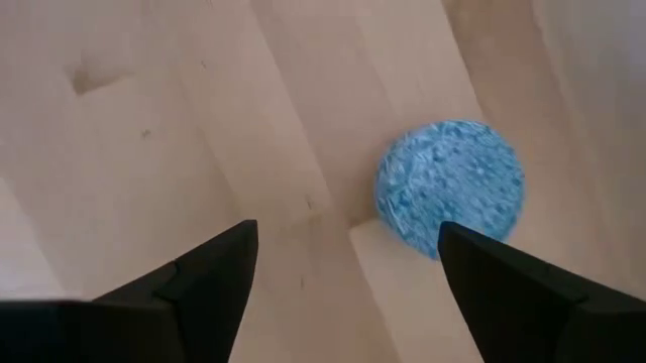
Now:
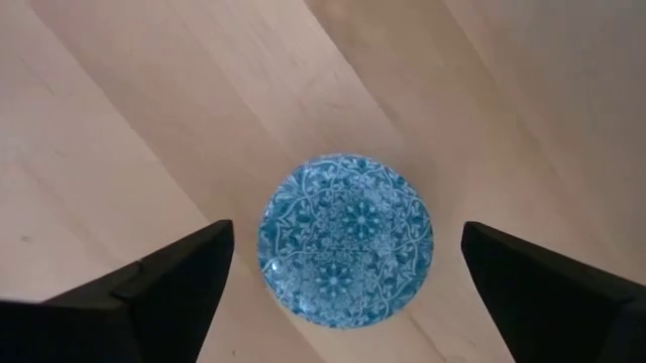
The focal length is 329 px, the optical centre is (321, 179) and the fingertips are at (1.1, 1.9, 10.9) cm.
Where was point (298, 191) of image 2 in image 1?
[438, 136]
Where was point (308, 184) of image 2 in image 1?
[447, 133]
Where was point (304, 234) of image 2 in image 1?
[436, 171]
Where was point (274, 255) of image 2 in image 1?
[406, 183]
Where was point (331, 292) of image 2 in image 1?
[442, 225]
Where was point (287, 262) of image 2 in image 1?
[415, 191]
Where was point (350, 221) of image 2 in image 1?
[472, 170]
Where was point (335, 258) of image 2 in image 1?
[454, 198]
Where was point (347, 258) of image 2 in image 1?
[462, 200]
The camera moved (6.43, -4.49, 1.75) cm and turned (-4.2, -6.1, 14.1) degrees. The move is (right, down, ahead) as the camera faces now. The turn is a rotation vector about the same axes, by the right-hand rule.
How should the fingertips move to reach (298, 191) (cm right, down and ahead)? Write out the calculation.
Match in image 1: (438, 136)
Lens distortion: small
Corrected for the turn = (438, 136) rotated by (4.2, 6.1, -14.1) degrees = (463, 75)
Disparity in x = 463 − 298 = 165 px
Pixels from centre = 463 − 321 = 142 px
Depth = (focal length × move right − pixels from centre × move ahead) ÷ disparity = (329 × 6.43 − 142 × 1.75) ÷ 165 = (2115.47 − 248.5) ÷ 165 = 1866.97 ÷ 165 = 11.3 cm
Right of the camera = (x − centre x) × depth ÷ focal length = (298 − 321) × 11.3 ÷ 329 = -0.8 cm
Down from the camera = (y − centre y) × depth ÷ focal length = (191 − 179) × 11.3 ÷ 329 = 0.4 cm
Offset = (right, down, depth) − fingertips = (-0.8, 0.4, 11.3) − (1.1, 1.9, 10.9) = (-1.9, -1.5, 0.4) cm
Would closing now pinch that exact spot? maybe
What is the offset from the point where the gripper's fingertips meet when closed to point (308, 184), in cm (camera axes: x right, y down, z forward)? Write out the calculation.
Match in image 1: (447, 133)
Lens distortion: small
Corrected for the turn = (447, 133) rotated by (4.2, 6.1, -14.1) degrees = (472, 70)
Disparity in x = 472 − 308 = 164 px
Pixels from centre = 472 − 321 = 151 px
Depth = (focal length × move right − pixels from centre × move ahead) ÷ disparity = (329 × 6.43 − 151 × 1.75) ÷ 164 = (2115.47 − 264.25) ÷ 164 = 1851.22 ÷ 164 = 11.3 cm
Right of the camera = (x − centre x) × depth ÷ focal length = (308 − 321) × 11.3 ÷ 329 = -0.4 cm
Down from the camera = (y − centre y) × depth ÷ focal length = (184 − 179) × 11.3 ÷ 329 = 0.2 cm
Offset = (right, down, depth) − fingertips = (-0.4, 0.2, 11.3) − (1.1, 1.9, 10.9) = (-1.5, -1.7, 0.4) cm
Would closing now pinch that exact spot? maybe
